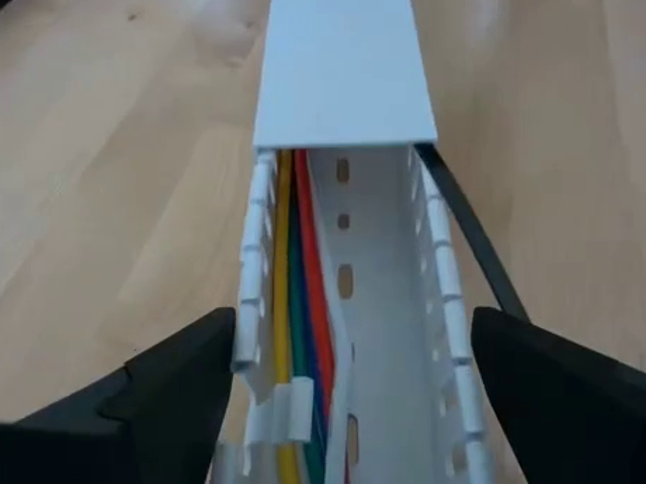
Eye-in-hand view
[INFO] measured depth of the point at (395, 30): 15 centimetres
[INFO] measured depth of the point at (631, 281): 15 centimetres
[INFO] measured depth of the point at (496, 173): 18 centimetres
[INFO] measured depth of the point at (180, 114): 21 centimetres
